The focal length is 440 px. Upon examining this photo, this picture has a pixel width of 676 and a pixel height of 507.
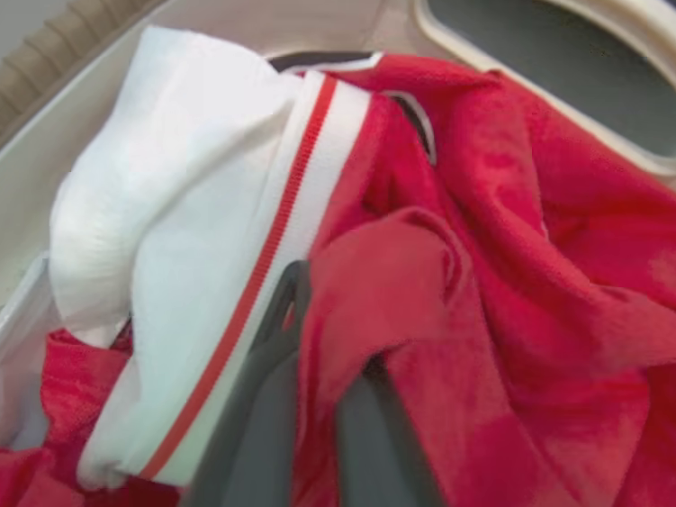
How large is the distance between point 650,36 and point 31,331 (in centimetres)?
19.5

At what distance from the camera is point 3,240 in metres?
0.127

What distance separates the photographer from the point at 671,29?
0.119 meters

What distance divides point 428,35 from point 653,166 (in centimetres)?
8.8

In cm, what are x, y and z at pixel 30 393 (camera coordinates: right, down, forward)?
(-9.6, 4.3, 12.4)

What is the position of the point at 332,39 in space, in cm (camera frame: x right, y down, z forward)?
(-0.2, -7.9, 16.6)

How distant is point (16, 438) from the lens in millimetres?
119

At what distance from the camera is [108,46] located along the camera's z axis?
130mm

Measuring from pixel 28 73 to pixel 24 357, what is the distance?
84 mm

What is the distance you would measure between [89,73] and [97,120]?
0.052 ft

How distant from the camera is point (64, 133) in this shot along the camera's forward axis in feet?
0.430

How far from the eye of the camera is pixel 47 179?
13.2cm

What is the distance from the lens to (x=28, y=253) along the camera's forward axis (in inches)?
5.34

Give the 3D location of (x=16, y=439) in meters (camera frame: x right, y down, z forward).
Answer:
(-0.097, 0.056, 0.119)

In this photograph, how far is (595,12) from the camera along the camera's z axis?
12.6cm

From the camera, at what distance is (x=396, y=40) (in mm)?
160
